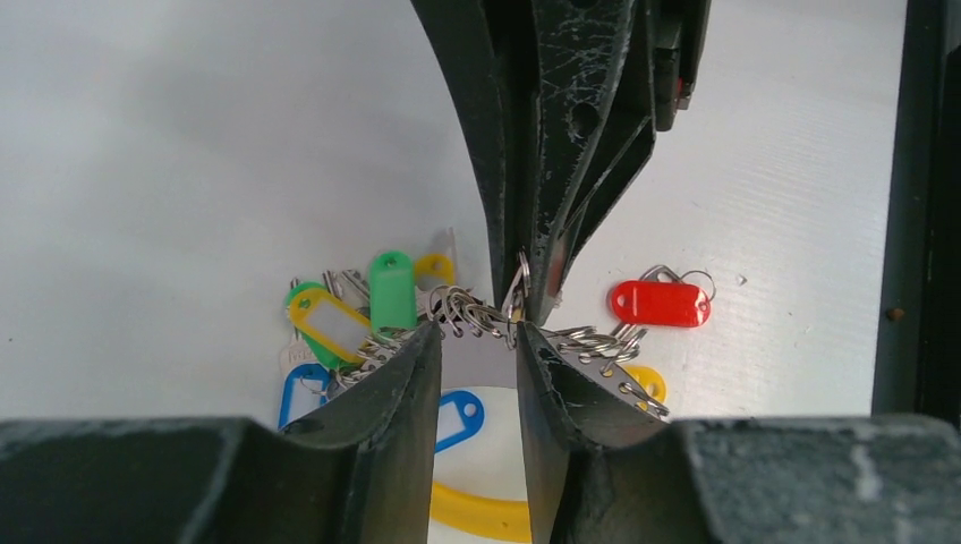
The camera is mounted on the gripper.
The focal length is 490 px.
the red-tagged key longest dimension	5.2cm
